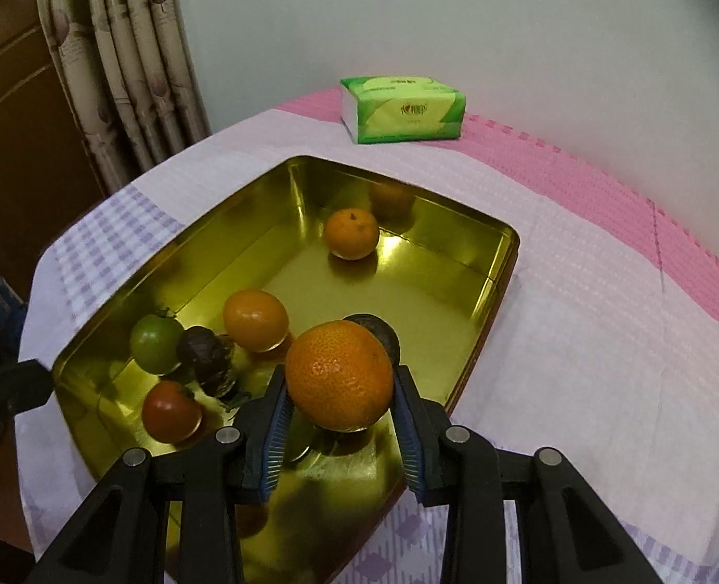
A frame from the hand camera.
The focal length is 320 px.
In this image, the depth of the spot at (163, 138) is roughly 845 mm.
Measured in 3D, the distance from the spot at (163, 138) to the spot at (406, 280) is 1070 mm.
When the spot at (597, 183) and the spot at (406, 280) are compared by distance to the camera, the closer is the spot at (406, 280).
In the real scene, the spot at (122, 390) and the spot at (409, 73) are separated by 545 mm, point to point.
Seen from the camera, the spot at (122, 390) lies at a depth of 155 mm.
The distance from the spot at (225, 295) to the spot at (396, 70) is 460 mm.
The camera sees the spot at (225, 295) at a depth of 203 mm.
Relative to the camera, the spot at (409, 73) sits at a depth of 423 mm.
